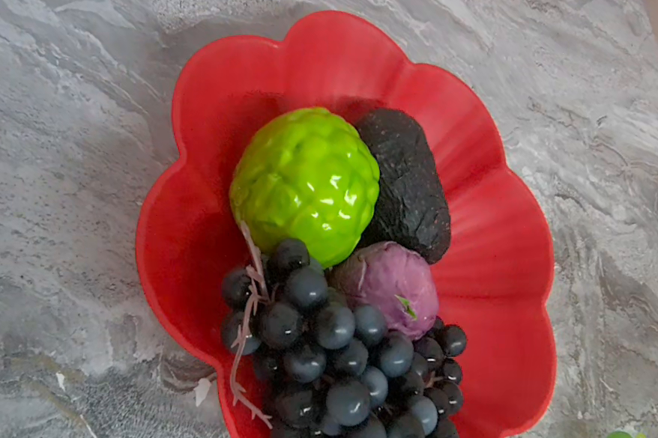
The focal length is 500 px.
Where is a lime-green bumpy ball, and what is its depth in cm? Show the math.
Position in the image: (306, 173)
Endpoints: (272, 249), (343, 120)
Span in pixels = √((343 - 272)² + (249 - 120)²) = 147 px
Real span ≈ 6.5 cm
Distance = focal length × real span / span in pixels = 500 × 6.5 / 147 = 22.1 cm
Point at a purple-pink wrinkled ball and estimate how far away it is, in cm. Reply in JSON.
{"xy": [386, 279], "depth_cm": 25.3}
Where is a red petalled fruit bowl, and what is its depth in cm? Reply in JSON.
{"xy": [336, 64], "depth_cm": 29.2}
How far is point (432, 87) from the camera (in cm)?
31.6
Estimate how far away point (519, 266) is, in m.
0.328
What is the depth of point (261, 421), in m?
0.221
